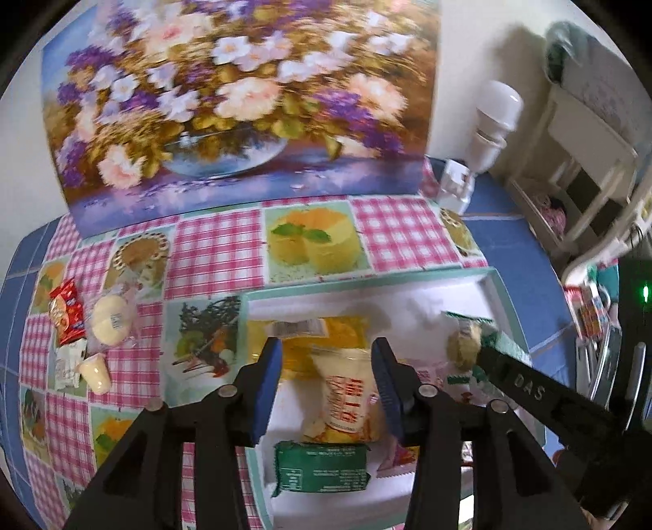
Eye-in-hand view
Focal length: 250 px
> please estimate depth for the checked cloth at pixel (216,244)
Measure in centimetres. Round it.
About 29 centimetres
> please estimate depth for the yellow snack packet at pixel (346,398)
Measure in centimetres. Round it.
About 15 centimetres
> please estimate depth for the white tray at pixel (469,285)
Measure in centimetres. Round it.
About 28 centimetres
> please estimate depth for pixel (454,318)
Measure in centimetres. Round it.
About 24 centimetres
> please estimate depth for pixel (499,172)
Measure in centimetres. Round it.
About 45 centimetres
> please estimate depth for pixel (152,117)
Measure in centimetres. Round it.
About 21 centimetres
